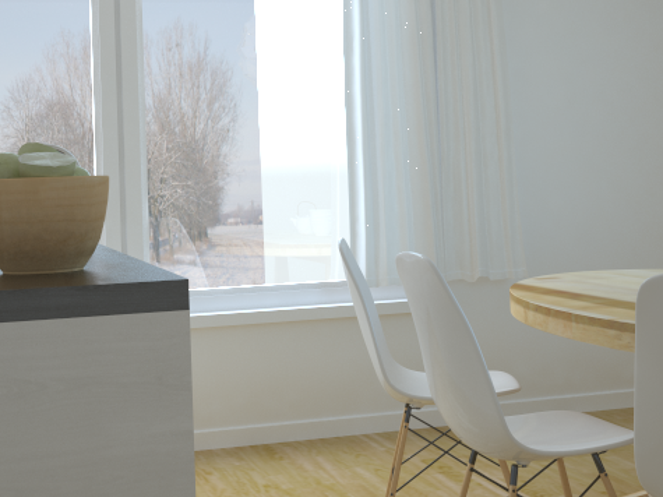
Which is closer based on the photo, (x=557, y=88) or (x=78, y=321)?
(x=78, y=321)

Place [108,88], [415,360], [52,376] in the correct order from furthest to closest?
[415,360] > [108,88] > [52,376]

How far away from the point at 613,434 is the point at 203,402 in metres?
2.53

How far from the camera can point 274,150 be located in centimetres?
525

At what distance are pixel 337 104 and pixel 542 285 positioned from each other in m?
1.82

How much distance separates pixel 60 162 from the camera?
1.81m

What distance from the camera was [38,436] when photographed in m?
1.58

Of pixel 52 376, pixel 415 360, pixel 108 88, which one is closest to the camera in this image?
pixel 52 376

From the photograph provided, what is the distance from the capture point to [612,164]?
5.60 metres

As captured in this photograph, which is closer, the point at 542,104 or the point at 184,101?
the point at 184,101

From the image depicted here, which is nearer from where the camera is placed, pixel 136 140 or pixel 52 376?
pixel 52 376

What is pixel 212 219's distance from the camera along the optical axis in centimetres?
519

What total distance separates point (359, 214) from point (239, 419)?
0.97 meters

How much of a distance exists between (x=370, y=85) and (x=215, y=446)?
5.31ft

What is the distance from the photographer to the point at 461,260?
5311 millimetres

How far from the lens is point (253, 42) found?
5209mm

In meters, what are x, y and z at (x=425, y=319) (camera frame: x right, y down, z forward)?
(0.21, 0.16, 2.81)

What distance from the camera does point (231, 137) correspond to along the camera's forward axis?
5.20m

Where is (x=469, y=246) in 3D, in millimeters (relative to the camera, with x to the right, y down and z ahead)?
(590, -12, 5311)

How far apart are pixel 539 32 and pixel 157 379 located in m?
4.18

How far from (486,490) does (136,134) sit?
1.99 metres

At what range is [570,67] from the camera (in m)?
5.53

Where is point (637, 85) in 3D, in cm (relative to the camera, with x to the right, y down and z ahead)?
(140, -74, 562)
